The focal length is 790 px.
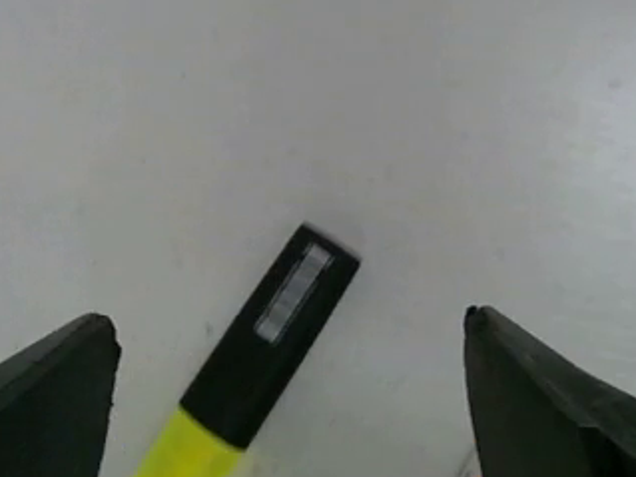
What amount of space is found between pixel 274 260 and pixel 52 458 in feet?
0.498

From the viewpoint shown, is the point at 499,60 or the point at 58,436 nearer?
the point at 58,436

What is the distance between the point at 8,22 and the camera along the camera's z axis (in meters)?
0.303

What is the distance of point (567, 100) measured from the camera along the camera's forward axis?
0.821 feet

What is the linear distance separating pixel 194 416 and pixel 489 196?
118 mm

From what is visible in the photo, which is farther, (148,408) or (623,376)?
(148,408)

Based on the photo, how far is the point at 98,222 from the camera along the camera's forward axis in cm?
28.5

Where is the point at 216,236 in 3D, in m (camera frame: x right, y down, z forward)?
(-0.035, -0.001, 0.274)

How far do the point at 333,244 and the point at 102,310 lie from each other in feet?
0.289

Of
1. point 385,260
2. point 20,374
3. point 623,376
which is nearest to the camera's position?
point 20,374

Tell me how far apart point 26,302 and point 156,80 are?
0.308 feet

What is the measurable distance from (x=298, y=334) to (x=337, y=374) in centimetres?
2.1

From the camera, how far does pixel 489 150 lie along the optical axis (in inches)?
10.02

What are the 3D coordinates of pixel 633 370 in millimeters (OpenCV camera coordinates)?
(95, 40, 238)

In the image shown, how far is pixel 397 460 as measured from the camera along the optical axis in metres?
0.251

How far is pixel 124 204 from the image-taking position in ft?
0.929

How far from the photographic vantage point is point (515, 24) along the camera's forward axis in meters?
0.257

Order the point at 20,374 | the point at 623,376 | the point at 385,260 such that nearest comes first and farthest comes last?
the point at 20,374, the point at 623,376, the point at 385,260

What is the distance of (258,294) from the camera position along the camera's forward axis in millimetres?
259

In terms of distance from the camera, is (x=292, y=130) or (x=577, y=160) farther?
(x=292, y=130)

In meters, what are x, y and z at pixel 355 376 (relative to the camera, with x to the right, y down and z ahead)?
(0.012, 0.045, 0.257)

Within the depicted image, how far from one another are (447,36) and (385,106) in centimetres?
3.1

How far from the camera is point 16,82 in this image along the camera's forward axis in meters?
0.299
